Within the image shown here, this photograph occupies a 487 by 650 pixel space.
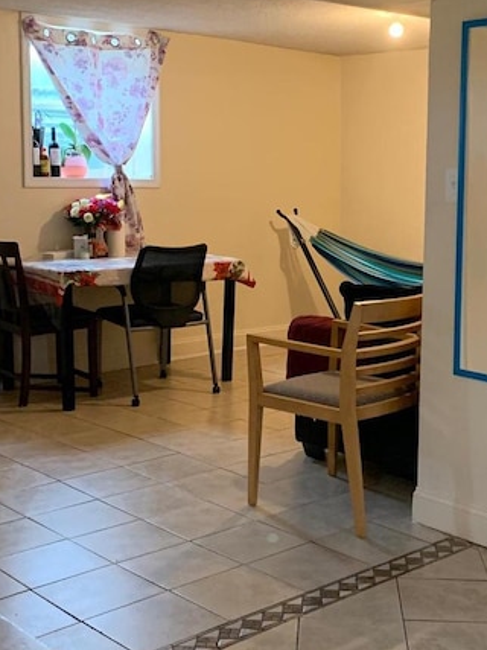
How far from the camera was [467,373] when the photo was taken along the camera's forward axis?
130 inches

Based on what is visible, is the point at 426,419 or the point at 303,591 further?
the point at 426,419

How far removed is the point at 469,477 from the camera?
331 centimetres

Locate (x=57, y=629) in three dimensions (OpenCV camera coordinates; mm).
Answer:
(-488, 805, 2700)

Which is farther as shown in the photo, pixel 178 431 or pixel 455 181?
pixel 178 431

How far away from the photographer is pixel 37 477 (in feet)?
13.3

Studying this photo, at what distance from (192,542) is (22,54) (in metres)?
3.15

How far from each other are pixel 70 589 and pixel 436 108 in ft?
6.35

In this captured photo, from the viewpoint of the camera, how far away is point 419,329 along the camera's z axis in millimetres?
3659

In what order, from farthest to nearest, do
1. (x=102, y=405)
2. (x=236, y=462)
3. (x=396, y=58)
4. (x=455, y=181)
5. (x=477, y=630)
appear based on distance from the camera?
(x=396, y=58) > (x=102, y=405) > (x=236, y=462) > (x=455, y=181) > (x=477, y=630)

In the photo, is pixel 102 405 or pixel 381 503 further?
pixel 102 405

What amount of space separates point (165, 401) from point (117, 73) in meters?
1.87

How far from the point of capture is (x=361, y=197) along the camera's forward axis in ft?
22.1

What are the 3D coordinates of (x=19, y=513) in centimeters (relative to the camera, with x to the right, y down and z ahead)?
(-79, 67, 363)

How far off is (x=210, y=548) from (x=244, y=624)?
0.56 meters

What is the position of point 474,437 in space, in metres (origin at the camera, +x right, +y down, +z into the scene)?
(0.78, 0.38, 3.29)

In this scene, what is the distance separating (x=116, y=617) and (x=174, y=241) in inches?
141

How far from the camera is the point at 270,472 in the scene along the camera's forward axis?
4069 millimetres

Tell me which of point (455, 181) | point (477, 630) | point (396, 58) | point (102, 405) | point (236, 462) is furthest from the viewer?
point (396, 58)

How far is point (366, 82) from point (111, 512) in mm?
3976

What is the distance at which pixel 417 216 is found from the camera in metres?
6.30

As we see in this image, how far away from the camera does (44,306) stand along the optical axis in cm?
535

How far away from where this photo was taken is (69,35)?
546 centimetres
